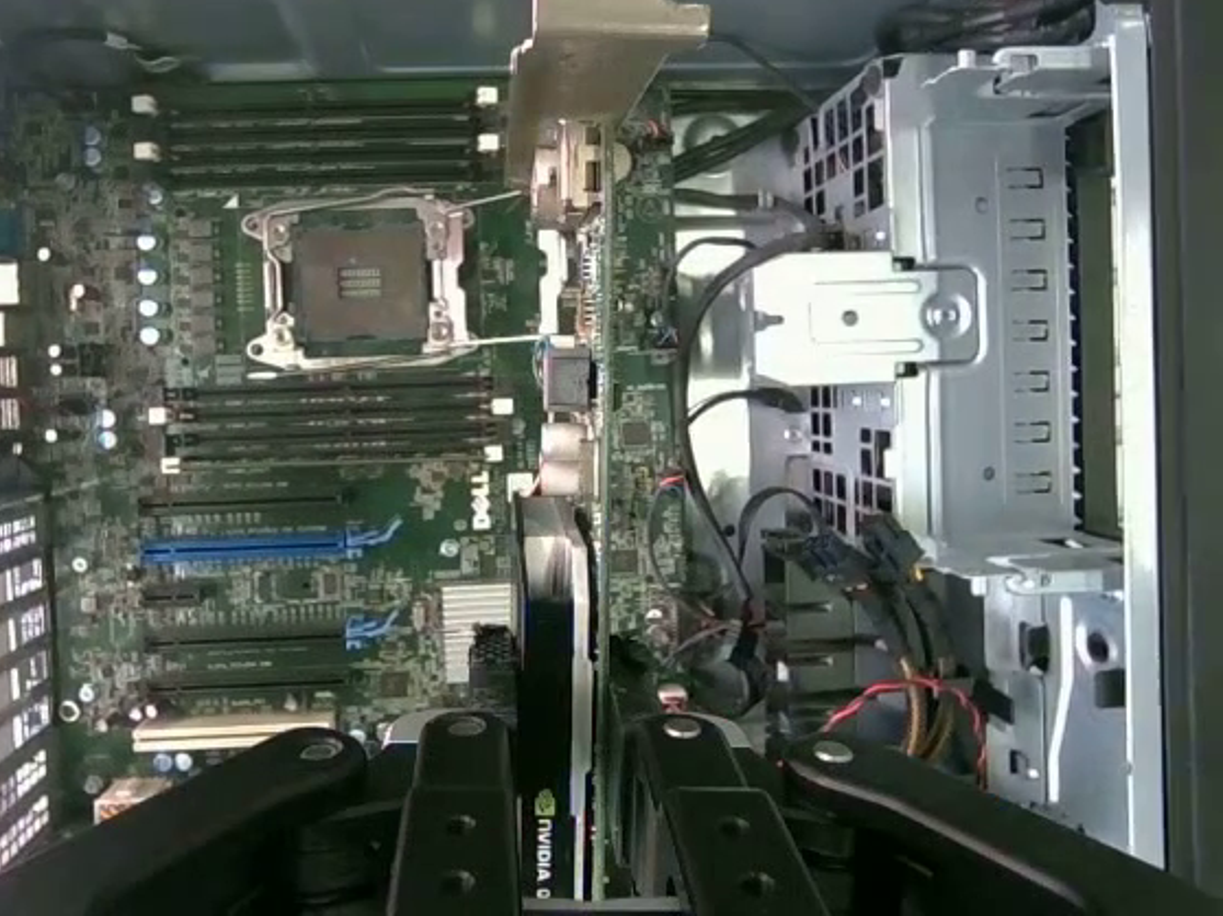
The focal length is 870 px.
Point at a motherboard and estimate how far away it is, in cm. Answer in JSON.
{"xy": [281, 413], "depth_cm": 38.5}
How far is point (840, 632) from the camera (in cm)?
32.5
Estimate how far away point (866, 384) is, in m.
0.342
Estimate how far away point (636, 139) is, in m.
0.392
